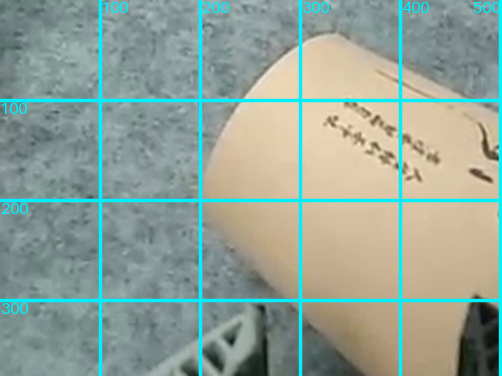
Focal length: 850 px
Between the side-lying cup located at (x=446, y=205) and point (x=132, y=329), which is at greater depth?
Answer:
point (x=132, y=329)
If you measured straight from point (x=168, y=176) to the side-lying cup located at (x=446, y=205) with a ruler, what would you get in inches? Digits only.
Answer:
3.9
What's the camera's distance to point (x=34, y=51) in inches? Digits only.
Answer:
9.6
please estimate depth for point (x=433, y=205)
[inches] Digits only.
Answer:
5.8
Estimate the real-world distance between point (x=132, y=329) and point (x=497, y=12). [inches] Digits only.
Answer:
5.6
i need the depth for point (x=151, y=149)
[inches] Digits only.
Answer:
9.1
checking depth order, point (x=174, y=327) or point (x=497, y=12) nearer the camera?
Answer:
point (x=174, y=327)
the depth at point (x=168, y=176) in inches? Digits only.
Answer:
8.9
